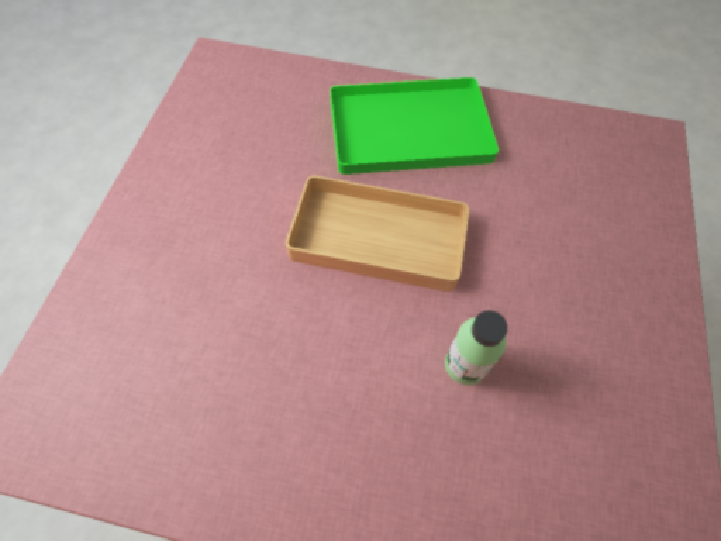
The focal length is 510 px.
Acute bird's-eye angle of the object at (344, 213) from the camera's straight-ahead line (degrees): 80°
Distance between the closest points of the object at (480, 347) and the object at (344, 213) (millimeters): 64 mm
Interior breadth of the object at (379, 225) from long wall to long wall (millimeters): 103 mm
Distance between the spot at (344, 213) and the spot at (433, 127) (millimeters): 190 mm
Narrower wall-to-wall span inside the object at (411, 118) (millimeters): 140 mm
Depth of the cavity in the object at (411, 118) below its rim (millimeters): 18 mm
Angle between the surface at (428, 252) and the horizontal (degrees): 0°
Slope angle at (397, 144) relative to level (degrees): 0°
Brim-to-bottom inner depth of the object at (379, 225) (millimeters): 26 mm
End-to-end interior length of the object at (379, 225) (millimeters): 195 mm
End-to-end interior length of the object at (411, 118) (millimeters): 207 mm
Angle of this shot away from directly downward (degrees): 28°
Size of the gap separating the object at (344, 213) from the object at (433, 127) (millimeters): 32 mm
